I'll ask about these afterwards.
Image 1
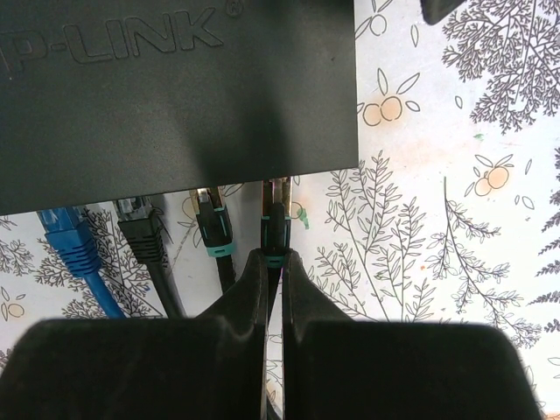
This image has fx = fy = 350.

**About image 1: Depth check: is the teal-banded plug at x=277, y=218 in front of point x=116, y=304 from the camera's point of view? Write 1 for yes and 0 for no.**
1

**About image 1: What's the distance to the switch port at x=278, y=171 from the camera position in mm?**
119

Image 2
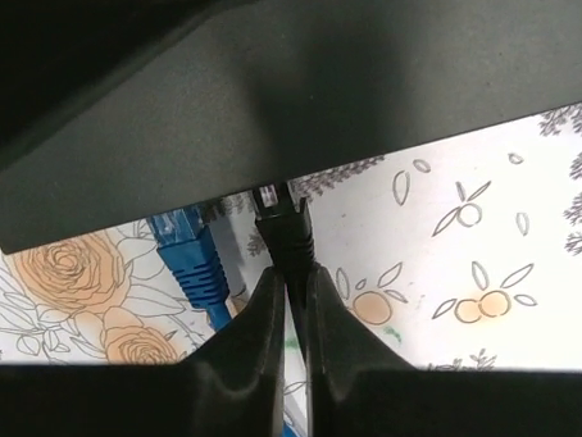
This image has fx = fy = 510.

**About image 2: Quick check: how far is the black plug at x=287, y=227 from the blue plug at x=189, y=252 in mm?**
27

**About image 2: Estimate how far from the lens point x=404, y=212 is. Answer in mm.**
142

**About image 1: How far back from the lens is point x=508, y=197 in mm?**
158

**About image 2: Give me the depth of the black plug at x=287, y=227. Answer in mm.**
136

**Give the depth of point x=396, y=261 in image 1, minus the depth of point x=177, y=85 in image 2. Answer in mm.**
59

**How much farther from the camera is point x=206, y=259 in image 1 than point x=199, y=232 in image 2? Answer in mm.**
22

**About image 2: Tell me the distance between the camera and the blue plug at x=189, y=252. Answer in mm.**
136

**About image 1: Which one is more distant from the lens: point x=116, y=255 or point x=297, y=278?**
point x=116, y=255

